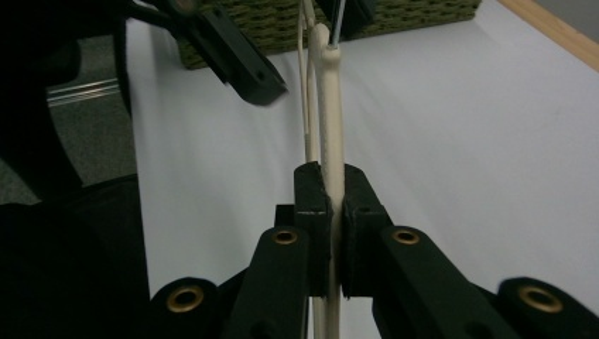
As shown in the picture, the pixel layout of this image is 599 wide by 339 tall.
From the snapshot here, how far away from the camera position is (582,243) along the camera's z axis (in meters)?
0.230

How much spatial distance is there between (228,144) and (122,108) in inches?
43.75

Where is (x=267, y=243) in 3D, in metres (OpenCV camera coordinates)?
(-0.007, 0.017, 0.070)

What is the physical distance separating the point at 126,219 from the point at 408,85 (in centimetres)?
34.9

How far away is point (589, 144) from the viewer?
0.286m

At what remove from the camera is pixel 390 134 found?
28.5cm

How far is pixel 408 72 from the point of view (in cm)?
33.8

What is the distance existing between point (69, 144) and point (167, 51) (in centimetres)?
97.5

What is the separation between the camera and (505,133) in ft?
0.955

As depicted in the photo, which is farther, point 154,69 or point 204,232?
point 154,69

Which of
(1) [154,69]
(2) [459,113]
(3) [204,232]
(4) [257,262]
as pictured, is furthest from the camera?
(1) [154,69]

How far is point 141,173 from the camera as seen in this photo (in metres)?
0.253

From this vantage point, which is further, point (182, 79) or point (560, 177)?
point (182, 79)

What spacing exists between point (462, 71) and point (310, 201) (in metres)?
0.337

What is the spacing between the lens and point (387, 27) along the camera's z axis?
1.210ft

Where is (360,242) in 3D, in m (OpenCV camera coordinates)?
(0.016, 0.019, 0.079)

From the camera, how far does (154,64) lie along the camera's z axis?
332mm

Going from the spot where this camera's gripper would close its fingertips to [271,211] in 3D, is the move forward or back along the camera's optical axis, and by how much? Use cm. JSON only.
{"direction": "forward", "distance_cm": 12.4}

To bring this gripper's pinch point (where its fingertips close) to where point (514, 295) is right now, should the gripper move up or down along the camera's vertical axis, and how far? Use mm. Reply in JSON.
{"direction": "down", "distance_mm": 16}

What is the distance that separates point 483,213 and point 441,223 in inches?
1.49

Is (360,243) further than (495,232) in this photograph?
No

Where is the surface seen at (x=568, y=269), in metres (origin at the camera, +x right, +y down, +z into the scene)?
(0.193, 0.072, 0.218)

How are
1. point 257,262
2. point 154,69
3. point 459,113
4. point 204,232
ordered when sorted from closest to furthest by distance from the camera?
point 257,262 < point 204,232 < point 459,113 < point 154,69

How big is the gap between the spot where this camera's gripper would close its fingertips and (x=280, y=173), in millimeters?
147

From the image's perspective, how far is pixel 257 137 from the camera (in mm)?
278

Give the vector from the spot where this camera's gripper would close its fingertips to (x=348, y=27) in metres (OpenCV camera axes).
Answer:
(0.016, -0.077, 0.040)

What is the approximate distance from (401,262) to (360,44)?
0.349 meters
